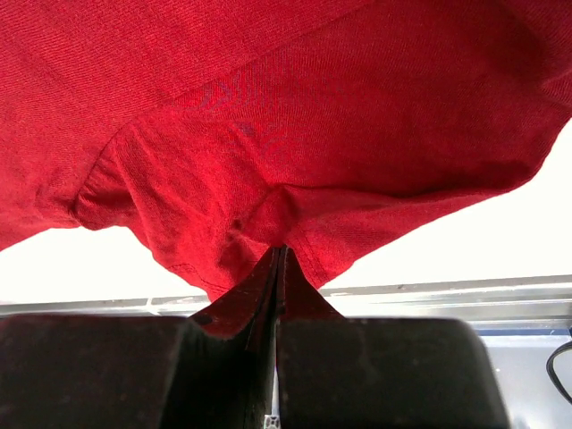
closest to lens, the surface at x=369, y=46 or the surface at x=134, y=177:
The surface at x=369, y=46
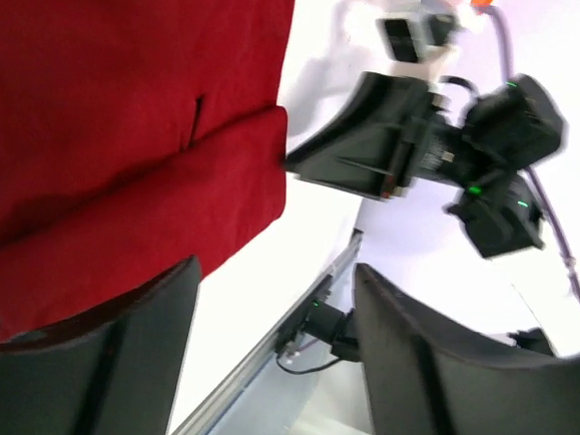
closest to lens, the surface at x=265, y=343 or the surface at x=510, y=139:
The surface at x=510, y=139
